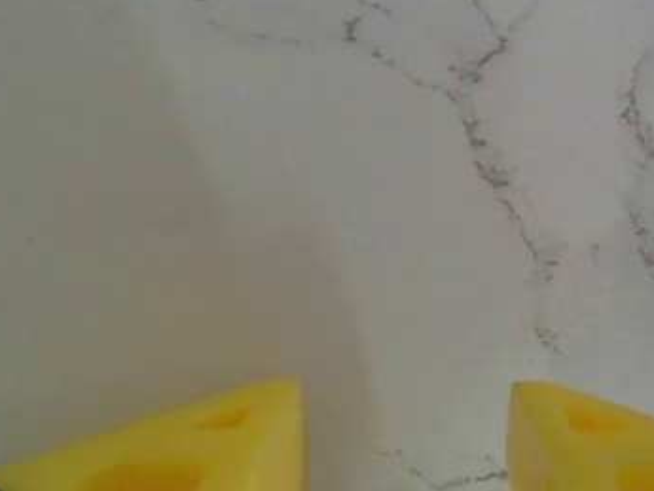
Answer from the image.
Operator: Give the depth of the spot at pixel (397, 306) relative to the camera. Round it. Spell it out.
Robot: four inches
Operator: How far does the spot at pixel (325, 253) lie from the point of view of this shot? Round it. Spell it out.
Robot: four inches
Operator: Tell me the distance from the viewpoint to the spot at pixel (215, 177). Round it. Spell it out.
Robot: three inches
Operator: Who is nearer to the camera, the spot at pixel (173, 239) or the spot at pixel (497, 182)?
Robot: the spot at pixel (173, 239)
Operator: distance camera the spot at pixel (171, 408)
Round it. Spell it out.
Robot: four inches
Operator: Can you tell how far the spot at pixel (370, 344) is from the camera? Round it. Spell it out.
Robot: four inches
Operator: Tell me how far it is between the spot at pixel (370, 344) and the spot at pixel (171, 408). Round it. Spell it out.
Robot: one inch
